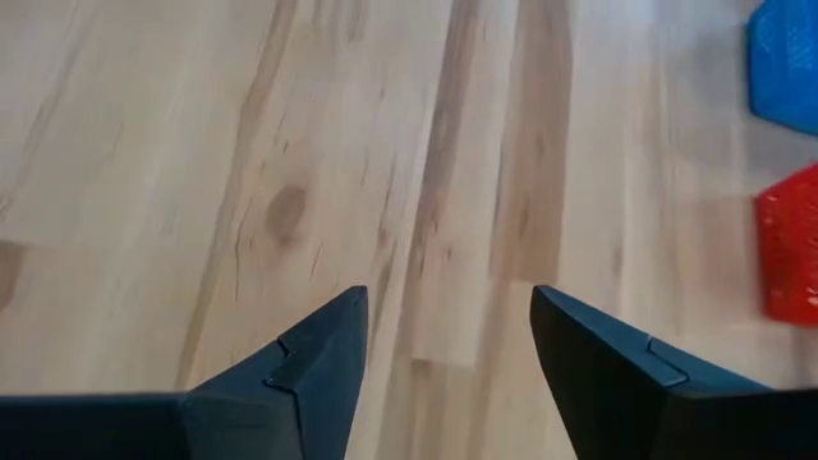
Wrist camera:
- If the hand keeps moving straight where it points, how far until the fingertips are level with the blue basket seen at (x=782, y=58)?
1) 217 mm
2) 548 mm
3) 345 mm
- 1) 217 mm
- Give me the in-plane correction for aiming the gripper at the blue basket seen at (x=782, y=58).
1) right: 245 mm, then up: 68 mm
2) right: 245 mm, then down: 68 mm
3) left: 245 mm, then up: 68 mm
4) left: 245 mm, then down: 68 mm
- 1) right: 245 mm, then up: 68 mm
